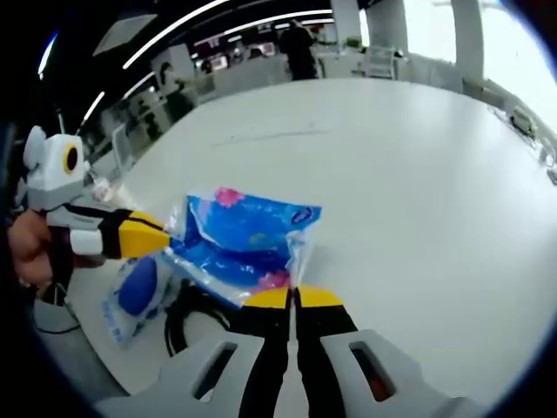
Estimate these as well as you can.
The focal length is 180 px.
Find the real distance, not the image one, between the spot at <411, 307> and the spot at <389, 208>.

12.5 cm

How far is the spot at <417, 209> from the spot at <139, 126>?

503.3 cm

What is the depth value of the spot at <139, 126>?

307.1 cm

